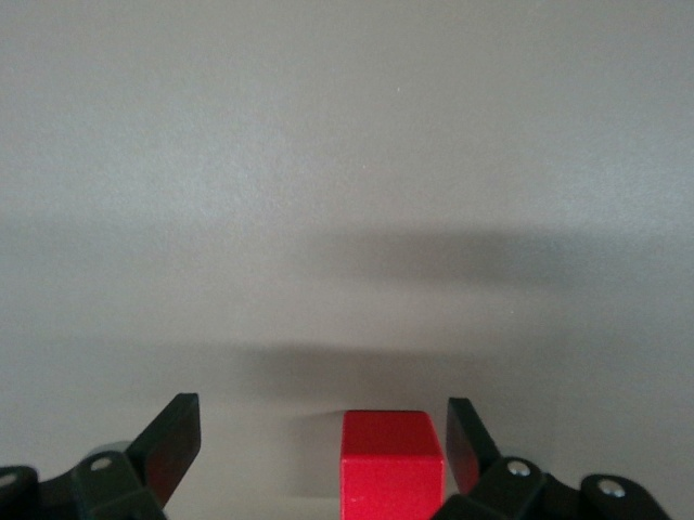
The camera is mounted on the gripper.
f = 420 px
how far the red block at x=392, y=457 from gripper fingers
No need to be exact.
approx 6 centimetres
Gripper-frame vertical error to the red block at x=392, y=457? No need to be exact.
down 3 centimetres
